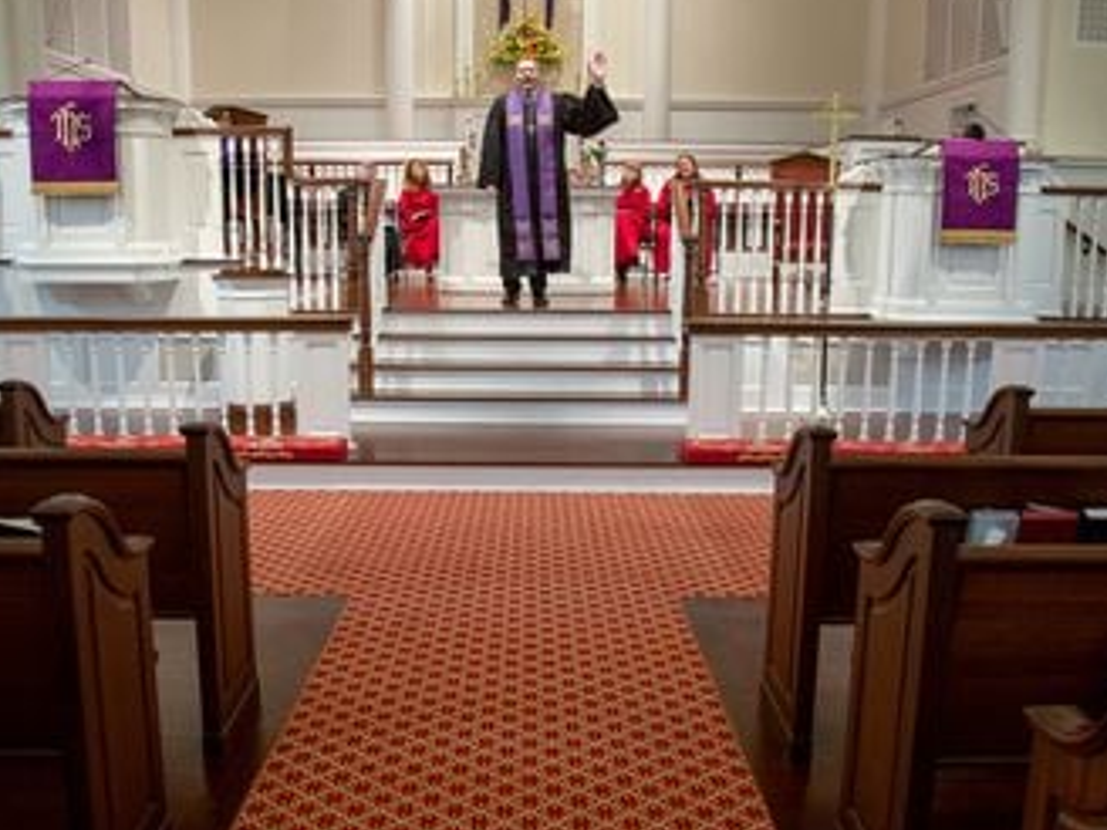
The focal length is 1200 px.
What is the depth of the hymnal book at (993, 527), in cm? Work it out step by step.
Edges: (967, 527), (1018, 527)
True size ≈ 13.9 cm
Size in pixels = 1018 - 967 = 51 px
Depth = focal length · true size / size in pixels = 1200 · 13.9 / 51 = 327.1 cm
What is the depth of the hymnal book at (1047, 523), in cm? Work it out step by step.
Edges: (1018, 522), (1078, 526)
True size ≈ 15.5 cm
Size in pixels = √((1078 - 1018)² + (526 - 522)²) = 60 px
Depth = focal length · true size / size in pixels = 1200 · 15.5 / 60 = 310.0 cm
